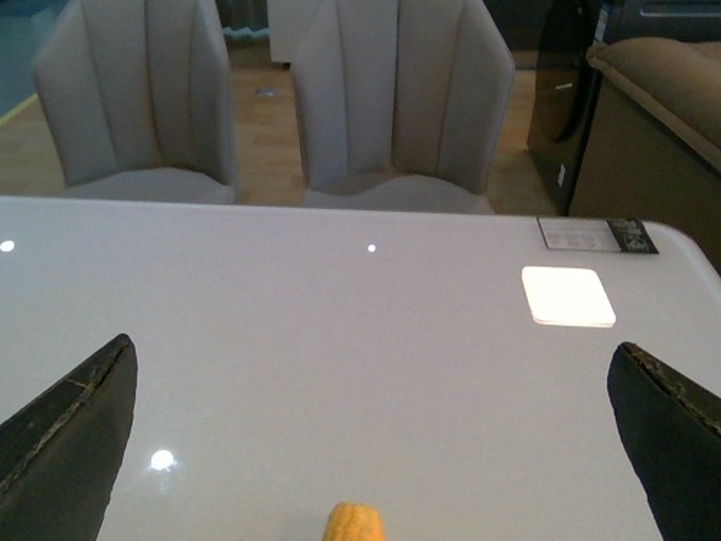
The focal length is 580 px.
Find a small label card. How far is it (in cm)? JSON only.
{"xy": [563, 234], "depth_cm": 74.6}
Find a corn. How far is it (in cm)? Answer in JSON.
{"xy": [355, 537], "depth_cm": 35.7}
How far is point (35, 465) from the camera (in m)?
0.070
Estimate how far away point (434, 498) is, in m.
0.436
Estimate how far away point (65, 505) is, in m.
0.078
